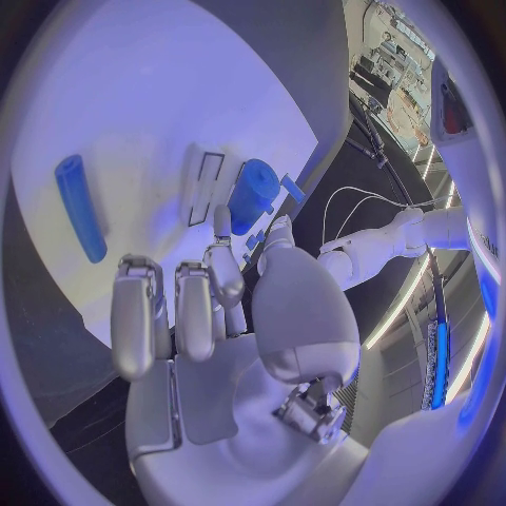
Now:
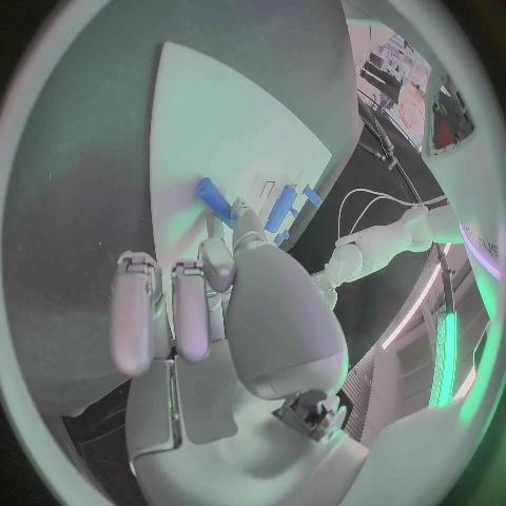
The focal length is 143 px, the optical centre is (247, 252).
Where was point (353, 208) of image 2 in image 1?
[340, 208]
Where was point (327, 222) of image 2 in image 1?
[311, 223]
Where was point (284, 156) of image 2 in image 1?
[243, 119]
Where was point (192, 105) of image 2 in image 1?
out of view
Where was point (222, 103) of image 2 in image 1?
out of view
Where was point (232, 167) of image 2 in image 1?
[132, 125]
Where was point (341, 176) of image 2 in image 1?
[327, 174]
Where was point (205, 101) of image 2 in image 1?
out of view
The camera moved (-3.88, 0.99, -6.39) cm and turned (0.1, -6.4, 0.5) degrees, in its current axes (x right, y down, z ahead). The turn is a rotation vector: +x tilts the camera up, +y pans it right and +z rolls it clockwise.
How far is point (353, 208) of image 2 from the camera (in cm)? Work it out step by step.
Same point in image 1: (340, 208)
Lens distortion: too large to triangulate
Depth by eye ~ 61.5 cm
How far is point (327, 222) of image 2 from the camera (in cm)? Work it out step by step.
Same point in image 1: (311, 223)
Lens distortion: too large to triangulate
Depth by eye ~ 73.2 cm
